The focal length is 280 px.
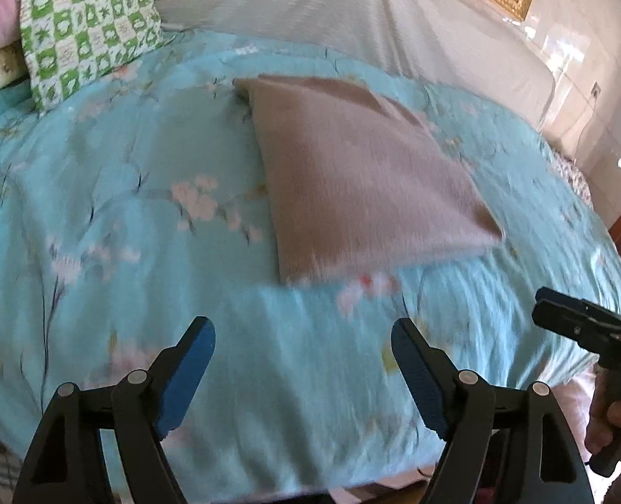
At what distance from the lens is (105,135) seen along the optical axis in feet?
0.773

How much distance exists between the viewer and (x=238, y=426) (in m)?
0.135

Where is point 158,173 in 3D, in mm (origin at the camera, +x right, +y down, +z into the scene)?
(-141, -73, 224)

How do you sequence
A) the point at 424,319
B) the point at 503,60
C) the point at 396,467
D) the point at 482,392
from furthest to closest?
the point at 503,60
the point at 424,319
the point at 396,467
the point at 482,392

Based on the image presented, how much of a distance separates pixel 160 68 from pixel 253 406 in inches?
21.15

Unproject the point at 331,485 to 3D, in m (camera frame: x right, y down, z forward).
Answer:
(0.015, 0.157, 0.138)

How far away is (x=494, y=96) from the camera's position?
2.133ft

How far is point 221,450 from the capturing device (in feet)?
0.424

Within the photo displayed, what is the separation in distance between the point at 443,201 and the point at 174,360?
256 mm

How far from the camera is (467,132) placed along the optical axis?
20.07 inches

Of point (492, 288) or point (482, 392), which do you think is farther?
point (492, 288)

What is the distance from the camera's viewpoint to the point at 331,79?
1.106ft

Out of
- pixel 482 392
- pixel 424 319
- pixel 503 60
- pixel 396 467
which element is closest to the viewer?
pixel 482 392

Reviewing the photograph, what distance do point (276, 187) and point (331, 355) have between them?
13.1 cm

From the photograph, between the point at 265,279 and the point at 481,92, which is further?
the point at 481,92

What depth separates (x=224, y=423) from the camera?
13.3 cm

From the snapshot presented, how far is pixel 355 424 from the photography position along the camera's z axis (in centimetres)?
15.3

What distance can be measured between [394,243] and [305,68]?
1.429ft

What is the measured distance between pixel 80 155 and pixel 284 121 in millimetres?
223

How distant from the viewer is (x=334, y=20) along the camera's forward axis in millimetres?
473

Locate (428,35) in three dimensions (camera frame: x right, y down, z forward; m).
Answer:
(0.313, -0.560, 0.514)

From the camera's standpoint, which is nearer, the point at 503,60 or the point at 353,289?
the point at 353,289

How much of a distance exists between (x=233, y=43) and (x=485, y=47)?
0.714m
